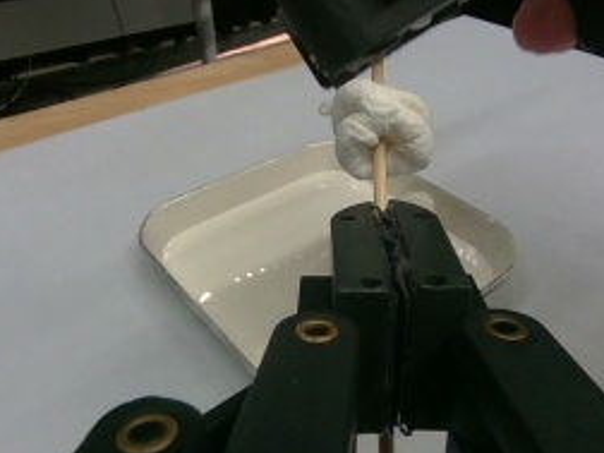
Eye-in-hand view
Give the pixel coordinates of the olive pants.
I can't tell, because I don't see any olive pants.
Which is the more faraway one, the shallow white tray at (x=171, y=221) or point (x=113, y=449)?
The shallow white tray at (x=171, y=221)
